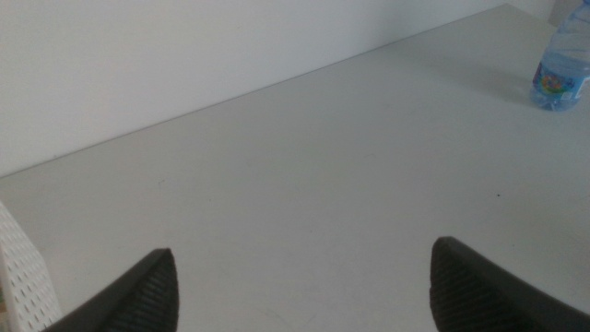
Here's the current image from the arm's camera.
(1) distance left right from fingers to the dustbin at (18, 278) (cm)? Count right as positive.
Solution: -24
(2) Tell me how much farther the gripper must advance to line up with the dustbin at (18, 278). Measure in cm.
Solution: 19
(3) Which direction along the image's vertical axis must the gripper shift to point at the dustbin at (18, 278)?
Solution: down
